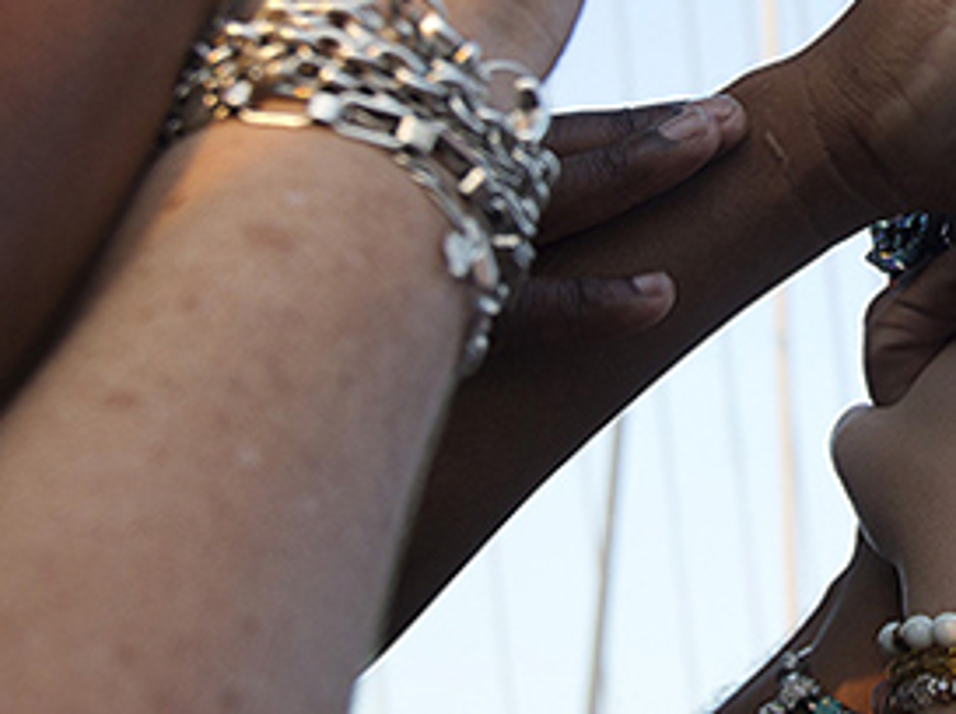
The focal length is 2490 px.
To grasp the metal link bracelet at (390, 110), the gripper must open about 2 centimeters.
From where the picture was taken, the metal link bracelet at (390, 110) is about 39 centimeters away.
